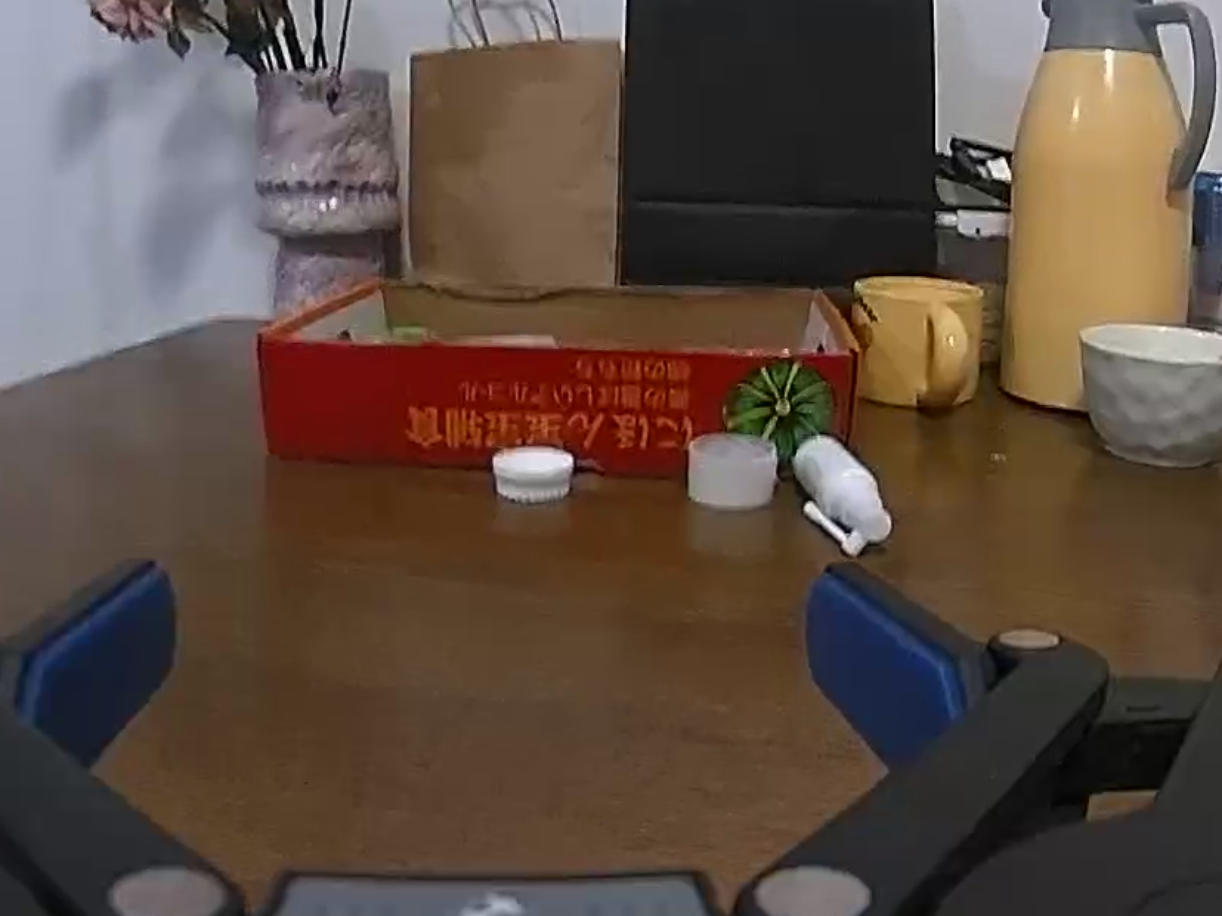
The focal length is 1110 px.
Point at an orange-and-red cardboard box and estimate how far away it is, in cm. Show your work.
Position in the image: (389, 373)
Edge pixels: (260, 373), (852, 385)
Apparent size = √((852 − 260)² + (385 − 373)²) = 592 px
Actual size ≈ 32.0 cm
Distance from the camera = focal length × actual size ÷ apparent size = 1110 × 32.0 ÷ 592 = 60.0 cm
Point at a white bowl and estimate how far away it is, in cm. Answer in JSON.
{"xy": [1160, 386], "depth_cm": 53.1}
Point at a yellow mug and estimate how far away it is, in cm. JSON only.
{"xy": [922, 325], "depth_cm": 69.4}
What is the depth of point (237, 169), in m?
1.11
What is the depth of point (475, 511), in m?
0.53
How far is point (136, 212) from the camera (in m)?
1.15
